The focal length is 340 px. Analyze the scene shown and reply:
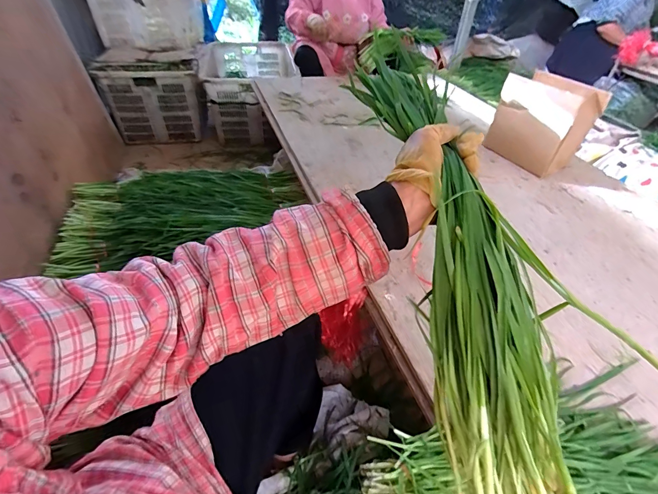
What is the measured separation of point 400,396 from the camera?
0.826m

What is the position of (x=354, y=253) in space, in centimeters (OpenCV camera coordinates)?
(2.2, 0.6, 30.2)

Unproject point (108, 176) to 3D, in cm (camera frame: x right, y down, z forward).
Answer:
(-91.9, -29.5, 142.7)

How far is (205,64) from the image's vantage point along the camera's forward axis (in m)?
1.573

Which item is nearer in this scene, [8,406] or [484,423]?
[8,406]

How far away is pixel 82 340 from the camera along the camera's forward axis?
212mm

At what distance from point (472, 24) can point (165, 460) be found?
2.914 metres

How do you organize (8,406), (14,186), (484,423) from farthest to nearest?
1. (14,186)
2. (484,423)
3. (8,406)

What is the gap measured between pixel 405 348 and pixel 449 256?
0.299 metres

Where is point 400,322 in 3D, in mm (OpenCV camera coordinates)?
(122, 128, 584)

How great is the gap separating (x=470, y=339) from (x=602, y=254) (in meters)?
0.678

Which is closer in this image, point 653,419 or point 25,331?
point 25,331

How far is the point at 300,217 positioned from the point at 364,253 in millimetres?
68

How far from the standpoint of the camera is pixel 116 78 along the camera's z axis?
4.857ft

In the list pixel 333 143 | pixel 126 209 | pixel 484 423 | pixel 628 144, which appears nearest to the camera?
pixel 484 423

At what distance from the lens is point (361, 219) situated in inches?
11.72

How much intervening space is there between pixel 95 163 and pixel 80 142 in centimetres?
11.5

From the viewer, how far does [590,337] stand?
57.5 cm

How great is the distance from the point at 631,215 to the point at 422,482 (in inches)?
35.24

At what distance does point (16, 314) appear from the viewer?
19.1 centimetres

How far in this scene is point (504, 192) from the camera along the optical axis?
911mm

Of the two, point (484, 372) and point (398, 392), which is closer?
point (484, 372)

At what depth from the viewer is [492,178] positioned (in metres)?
0.955
